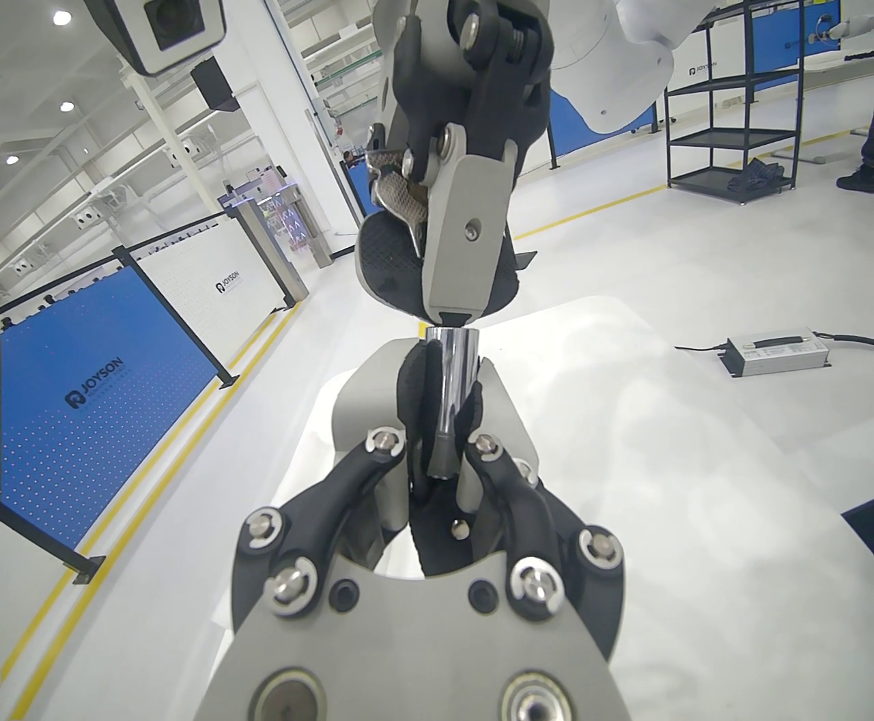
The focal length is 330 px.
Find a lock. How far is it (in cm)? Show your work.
Pixel: (449, 390)
Edge pixels: (452, 327), (453, 477)
Apparent span = √((453 - 452)² + (477 - 327)²) = 150 px
Real span ≈ 4.8 cm
Depth = focal length × real span / apparent span = 330 × 4.8 / 150 = 10.6 cm
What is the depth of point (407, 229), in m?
0.113
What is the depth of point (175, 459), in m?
1.992
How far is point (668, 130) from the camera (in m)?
2.481
